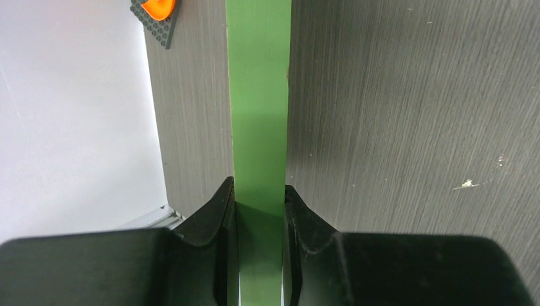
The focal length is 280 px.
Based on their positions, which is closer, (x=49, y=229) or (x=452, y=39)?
(x=452, y=39)

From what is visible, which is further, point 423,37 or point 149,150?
point 149,150

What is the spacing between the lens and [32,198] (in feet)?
1.752

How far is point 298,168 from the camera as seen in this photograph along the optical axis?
0.424m

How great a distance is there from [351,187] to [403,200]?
66 millimetres

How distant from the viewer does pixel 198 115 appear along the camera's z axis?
1.765 ft

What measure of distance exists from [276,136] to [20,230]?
682 millimetres

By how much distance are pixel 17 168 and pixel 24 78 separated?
16.3 centimetres

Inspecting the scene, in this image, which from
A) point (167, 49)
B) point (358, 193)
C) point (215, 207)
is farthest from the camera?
point (167, 49)

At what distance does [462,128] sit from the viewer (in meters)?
0.274

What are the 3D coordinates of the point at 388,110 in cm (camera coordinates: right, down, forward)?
(13.4, -4.8, 31.3)

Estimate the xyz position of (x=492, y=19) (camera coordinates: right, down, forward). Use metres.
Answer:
(0.191, -0.114, 0.235)

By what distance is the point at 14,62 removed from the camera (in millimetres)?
456

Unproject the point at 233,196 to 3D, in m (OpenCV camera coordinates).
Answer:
(-0.015, 0.018, 0.114)

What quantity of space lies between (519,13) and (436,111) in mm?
97

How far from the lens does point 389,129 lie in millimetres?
319

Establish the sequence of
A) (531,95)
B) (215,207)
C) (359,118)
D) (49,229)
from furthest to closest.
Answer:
1. (49,229)
2. (359,118)
3. (531,95)
4. (215,207)

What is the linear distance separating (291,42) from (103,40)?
0.406 m

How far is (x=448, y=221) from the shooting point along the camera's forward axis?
0.310 m

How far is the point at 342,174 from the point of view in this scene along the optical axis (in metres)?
0.378

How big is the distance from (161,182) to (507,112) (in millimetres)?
724

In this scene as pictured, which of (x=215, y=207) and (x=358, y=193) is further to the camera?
(x=358, y=193)

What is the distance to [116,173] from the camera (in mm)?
644
